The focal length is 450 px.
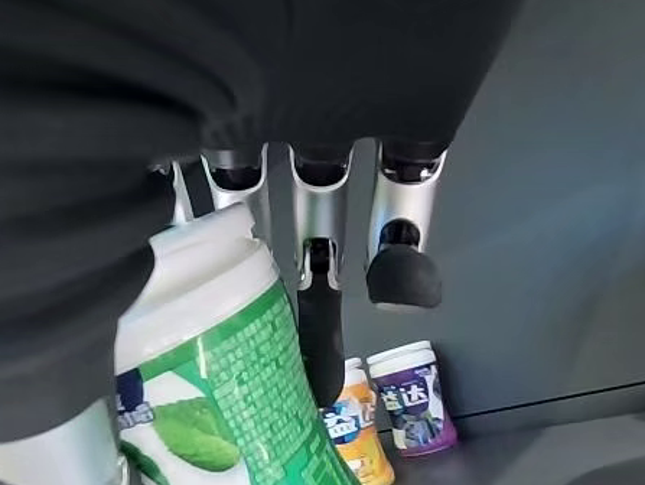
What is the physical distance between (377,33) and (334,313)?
90 mm

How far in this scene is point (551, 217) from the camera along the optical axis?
0.32 meters

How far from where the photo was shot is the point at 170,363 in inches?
3.28

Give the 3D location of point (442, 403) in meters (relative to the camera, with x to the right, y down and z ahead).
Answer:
(0.088, 0.118, 0.327)

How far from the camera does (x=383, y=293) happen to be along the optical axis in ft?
0.39

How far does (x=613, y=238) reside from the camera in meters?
0.31

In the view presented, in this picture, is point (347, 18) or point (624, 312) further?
point (624, 312)

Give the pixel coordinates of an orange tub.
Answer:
[354,426]

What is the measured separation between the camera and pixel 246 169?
0.13 meters

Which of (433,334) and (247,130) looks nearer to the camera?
(247,130)

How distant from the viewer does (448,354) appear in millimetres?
362

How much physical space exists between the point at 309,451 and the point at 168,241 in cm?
5.7

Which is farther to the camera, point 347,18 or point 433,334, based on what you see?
point 433,334

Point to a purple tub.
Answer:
[413, 396]

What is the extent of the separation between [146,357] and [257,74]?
0.172ft

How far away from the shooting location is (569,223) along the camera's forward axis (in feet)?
1.05

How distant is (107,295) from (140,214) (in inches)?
0.49

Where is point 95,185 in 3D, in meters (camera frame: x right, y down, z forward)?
(-0.028, -0.007, 0.057)

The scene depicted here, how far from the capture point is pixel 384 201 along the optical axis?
0.14 metres
